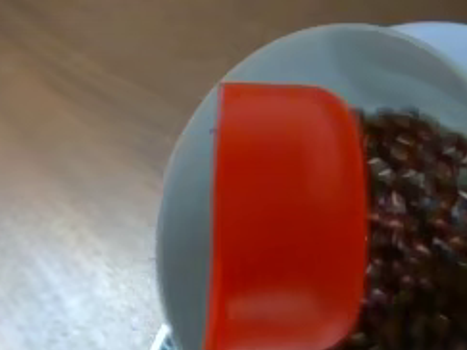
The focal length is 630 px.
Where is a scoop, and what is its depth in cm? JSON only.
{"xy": [287, 279], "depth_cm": 9.5}
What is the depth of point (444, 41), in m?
0.210
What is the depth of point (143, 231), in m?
0.347
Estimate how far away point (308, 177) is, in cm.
9.8
